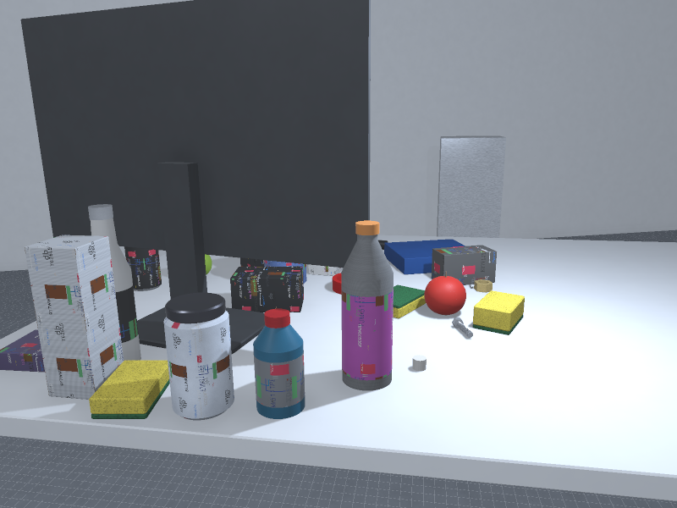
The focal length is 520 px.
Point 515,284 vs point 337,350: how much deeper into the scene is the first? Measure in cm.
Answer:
Seen from the camera, point 515,284 lies further off than point 337,350 by about 30.6 cm.
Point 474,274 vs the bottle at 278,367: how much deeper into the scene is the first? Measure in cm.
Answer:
Seen from the camera, point 474,274 lies further off than the bottle at 278,367 by about 50.3 cm.
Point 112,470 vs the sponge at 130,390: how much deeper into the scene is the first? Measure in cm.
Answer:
Seen from the camera, point 112,470 lies further off than the sponge at 130,390 by about 92.5 cm.
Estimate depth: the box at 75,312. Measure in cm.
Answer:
Measured from the camera, the box at 75,312 is 63.2 cm away.
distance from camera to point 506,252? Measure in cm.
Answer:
Point 506,252 sits 136.5 cm from the camera.
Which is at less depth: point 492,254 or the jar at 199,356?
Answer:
Of point 492,254 and the jar at 199,356, the lower depth value goes to the jar at 199,356.
